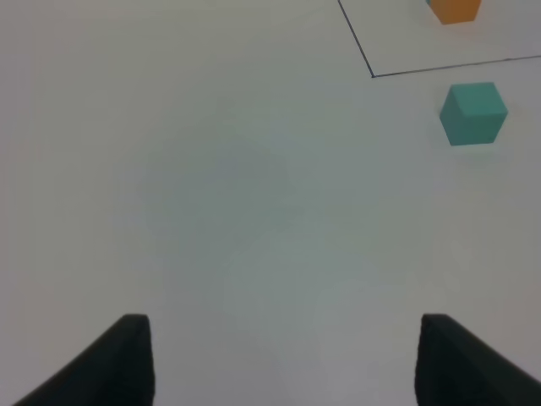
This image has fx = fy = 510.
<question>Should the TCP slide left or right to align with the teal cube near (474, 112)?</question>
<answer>The teal cube near (474, 112) is positioned to the gripper's right.</answer>
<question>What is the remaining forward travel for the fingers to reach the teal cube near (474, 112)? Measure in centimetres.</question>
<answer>Only counting the approach direction, the teal cube near (474, 112) is forward of the fingertip plane by 35.3 centimetres.</answer>
